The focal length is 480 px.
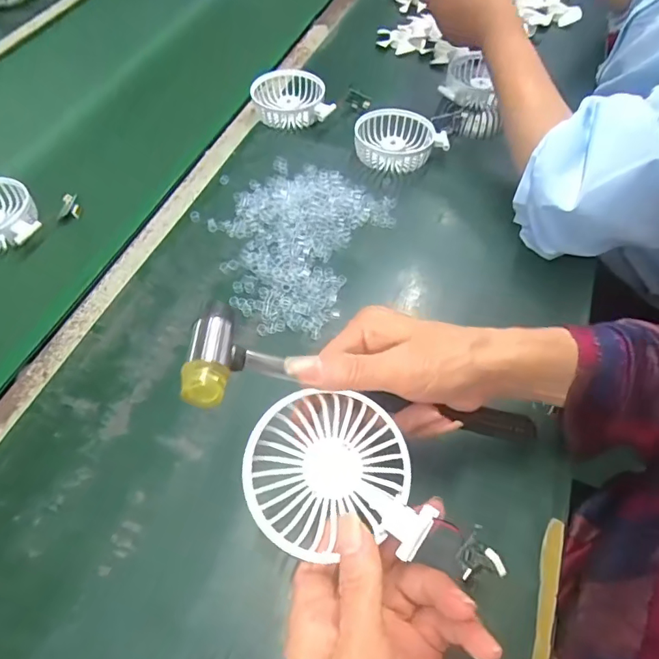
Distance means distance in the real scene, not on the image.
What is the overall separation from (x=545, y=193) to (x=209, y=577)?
0.40 meters

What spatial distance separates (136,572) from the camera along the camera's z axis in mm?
320

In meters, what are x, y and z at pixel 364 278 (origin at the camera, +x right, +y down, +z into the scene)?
(0.034, -0.049, 0.459)

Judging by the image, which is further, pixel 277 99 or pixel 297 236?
pixel 277 99

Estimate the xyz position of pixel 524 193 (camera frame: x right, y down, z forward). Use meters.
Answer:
(0.185, -0.129, 0.452)

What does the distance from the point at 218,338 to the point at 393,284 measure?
0.23 meters

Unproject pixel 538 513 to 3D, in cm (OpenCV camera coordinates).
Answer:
(14.9, 13.1, 34.1)

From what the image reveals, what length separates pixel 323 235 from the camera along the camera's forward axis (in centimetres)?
48.2

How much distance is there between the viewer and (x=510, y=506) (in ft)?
1.14

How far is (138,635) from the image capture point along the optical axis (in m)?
0.30

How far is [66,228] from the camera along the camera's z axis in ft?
1.68

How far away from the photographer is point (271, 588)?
314mm

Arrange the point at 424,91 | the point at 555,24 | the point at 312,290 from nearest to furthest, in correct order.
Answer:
1. the point at 312,290
2. the point at 424,91
3. the point at 555,24

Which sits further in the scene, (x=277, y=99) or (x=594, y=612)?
(x=277, y=99)

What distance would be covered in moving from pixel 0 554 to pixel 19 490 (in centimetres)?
4.3

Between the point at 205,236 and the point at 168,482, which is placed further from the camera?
the point at 205,236

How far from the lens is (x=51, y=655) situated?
0.29m

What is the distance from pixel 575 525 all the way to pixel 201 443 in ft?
1.00

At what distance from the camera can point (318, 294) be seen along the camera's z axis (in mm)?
438

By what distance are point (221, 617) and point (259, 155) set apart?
45.4 cm

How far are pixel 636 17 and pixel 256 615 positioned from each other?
70.4cm

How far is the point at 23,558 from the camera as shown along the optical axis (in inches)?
12.64

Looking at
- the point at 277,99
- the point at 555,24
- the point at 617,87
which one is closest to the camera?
the point at 617,87
